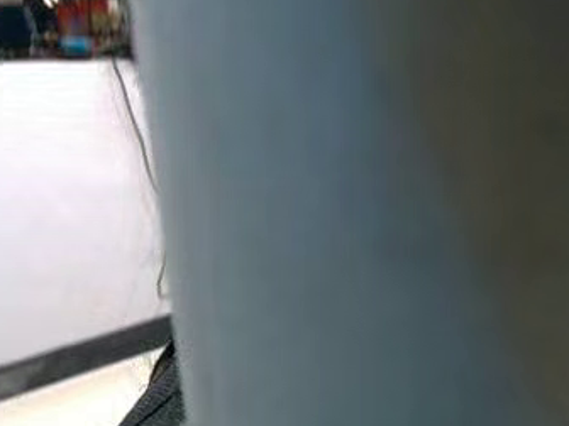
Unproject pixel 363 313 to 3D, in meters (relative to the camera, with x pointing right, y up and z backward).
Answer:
(0.006, -0.007, -0.049)

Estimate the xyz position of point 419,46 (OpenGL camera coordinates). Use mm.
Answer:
(9, 11, -45)

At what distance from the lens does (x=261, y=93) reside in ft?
0.160

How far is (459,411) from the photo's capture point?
0.050 m

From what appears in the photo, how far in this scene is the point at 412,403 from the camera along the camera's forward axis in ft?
0.166

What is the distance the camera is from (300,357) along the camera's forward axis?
0.174 ft

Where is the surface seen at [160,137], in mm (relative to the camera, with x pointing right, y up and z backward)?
(-10, 6, -57)

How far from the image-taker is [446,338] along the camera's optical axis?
48 mm

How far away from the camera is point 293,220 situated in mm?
50

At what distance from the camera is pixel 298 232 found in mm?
50

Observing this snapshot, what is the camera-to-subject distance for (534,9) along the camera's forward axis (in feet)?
0.141

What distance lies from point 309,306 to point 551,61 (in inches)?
0.95

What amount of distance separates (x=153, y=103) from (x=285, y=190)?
1.4 cm

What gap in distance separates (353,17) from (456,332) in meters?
0.023

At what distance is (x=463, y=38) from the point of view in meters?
0.044

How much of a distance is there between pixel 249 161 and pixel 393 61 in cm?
1.3
